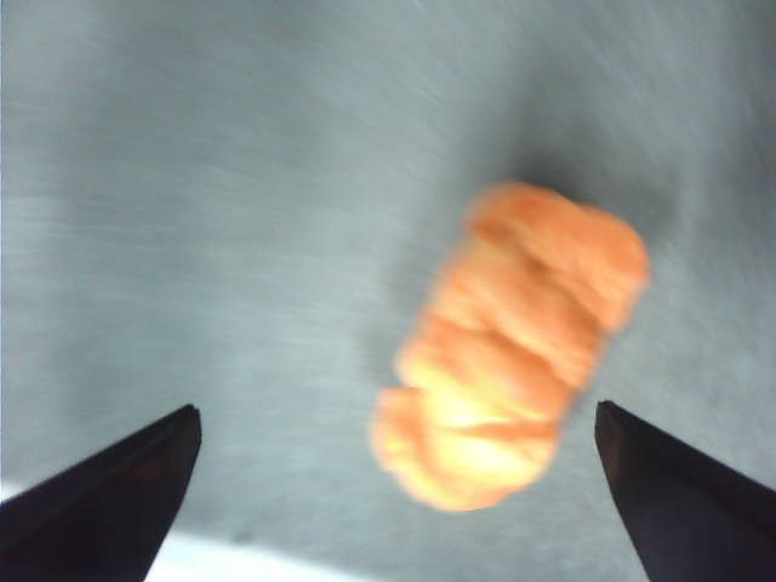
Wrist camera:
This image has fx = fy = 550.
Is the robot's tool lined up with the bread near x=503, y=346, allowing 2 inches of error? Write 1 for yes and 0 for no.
1
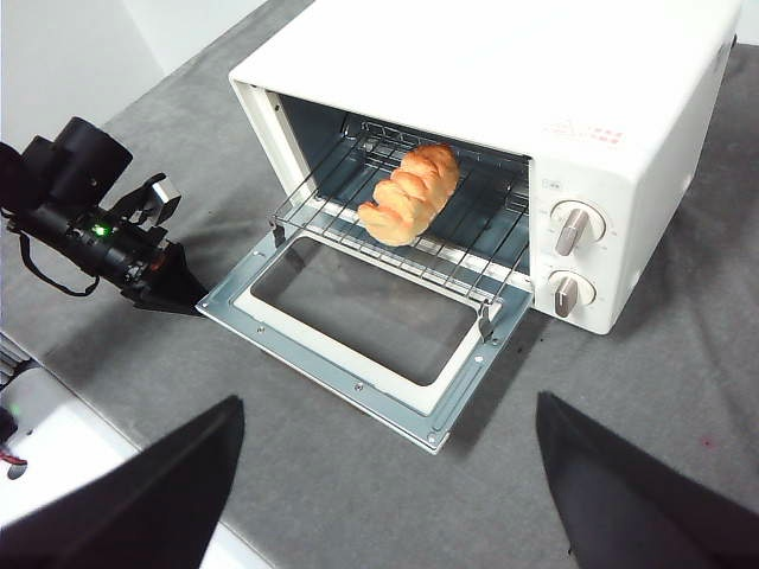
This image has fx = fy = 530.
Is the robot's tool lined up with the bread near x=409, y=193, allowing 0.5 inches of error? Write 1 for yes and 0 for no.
0
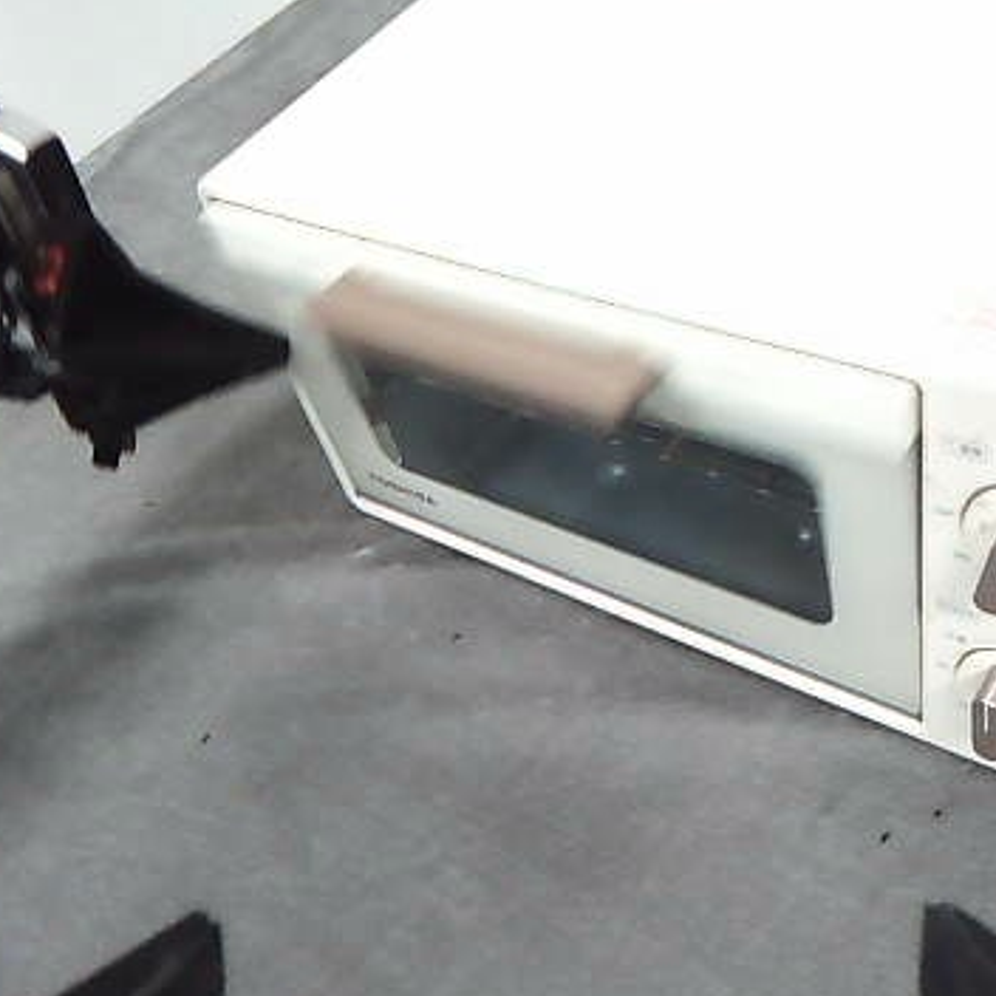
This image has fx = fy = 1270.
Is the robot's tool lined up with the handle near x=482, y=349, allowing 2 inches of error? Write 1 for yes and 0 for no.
1
